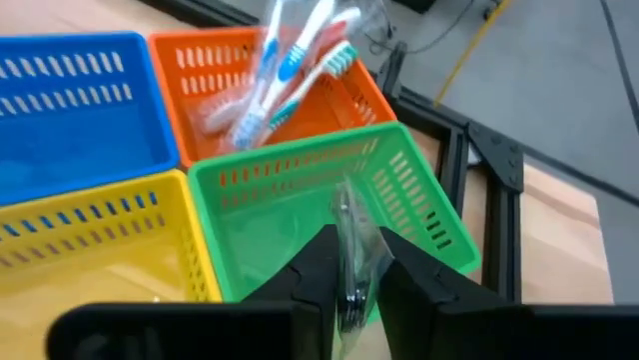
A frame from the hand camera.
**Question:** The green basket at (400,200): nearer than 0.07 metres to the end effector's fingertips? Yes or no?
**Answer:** No.

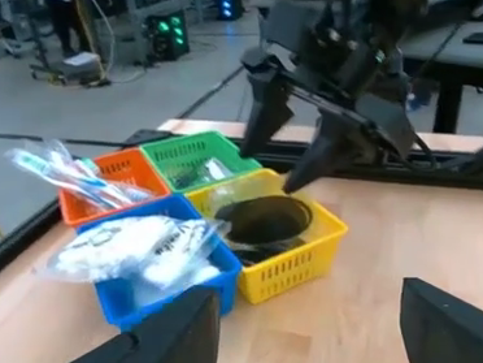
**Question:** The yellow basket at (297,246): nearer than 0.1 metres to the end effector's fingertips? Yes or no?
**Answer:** No.

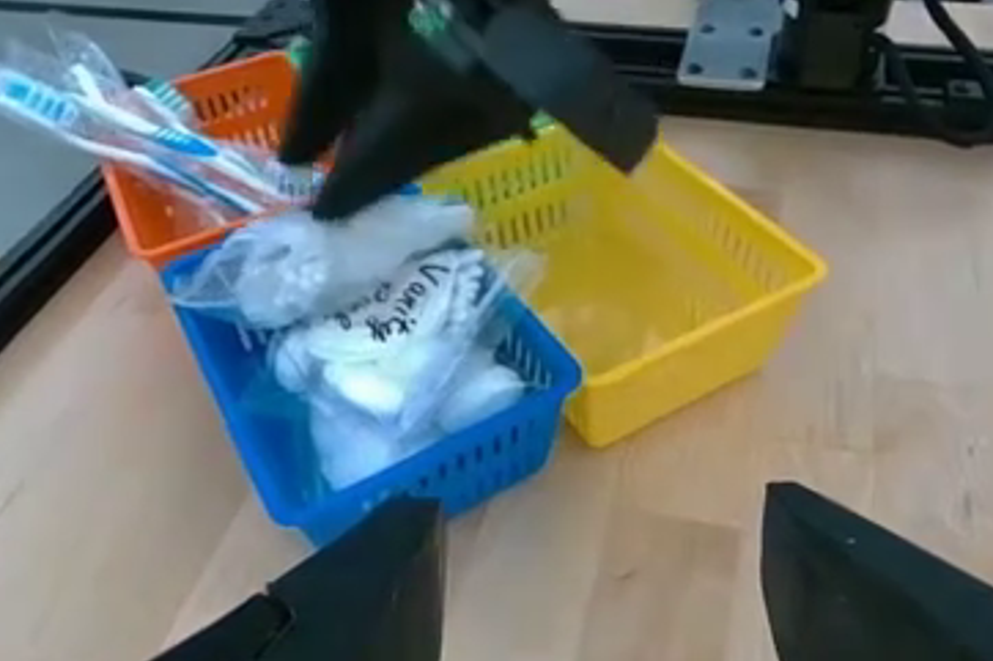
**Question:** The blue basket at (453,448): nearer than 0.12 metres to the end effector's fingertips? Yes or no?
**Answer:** No.

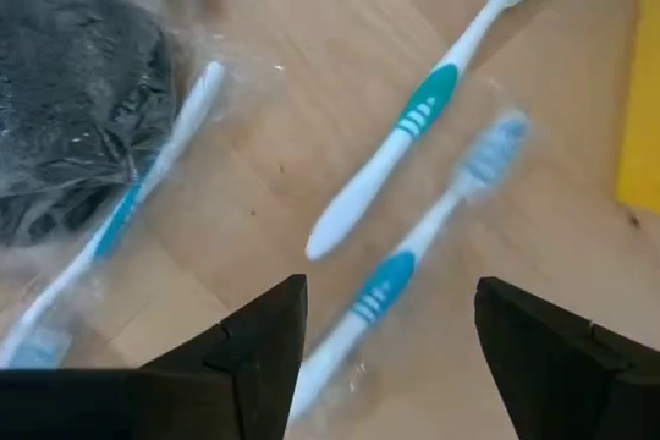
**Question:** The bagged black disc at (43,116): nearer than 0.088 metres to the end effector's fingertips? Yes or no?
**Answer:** No.

